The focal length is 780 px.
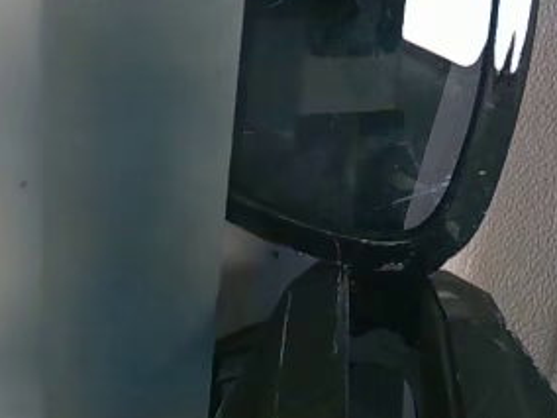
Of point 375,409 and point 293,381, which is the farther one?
point 375,409

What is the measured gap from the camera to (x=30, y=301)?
4.89 inches

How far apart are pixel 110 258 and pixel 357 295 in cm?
3.8

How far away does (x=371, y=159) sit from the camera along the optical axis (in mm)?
111

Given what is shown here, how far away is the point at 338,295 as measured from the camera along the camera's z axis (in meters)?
0.110

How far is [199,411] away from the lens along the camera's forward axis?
0.115 metres

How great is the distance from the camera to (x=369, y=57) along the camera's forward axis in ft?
0.349

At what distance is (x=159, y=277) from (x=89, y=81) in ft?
0.090

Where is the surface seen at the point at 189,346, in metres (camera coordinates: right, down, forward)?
(-0.013, 0.020, 0.111)

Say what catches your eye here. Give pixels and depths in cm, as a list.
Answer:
- black sunglasses [389,10]: 10.4 cm

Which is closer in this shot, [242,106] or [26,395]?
[242,106]

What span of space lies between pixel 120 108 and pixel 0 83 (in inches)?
0.95

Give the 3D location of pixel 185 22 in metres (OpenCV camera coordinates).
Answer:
(-0.011, -0.023, 0.094)

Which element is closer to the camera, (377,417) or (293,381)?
(293,381)

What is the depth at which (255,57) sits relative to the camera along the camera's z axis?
0.351ft

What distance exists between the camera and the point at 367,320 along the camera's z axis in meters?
0.119

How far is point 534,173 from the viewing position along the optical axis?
13.5cm
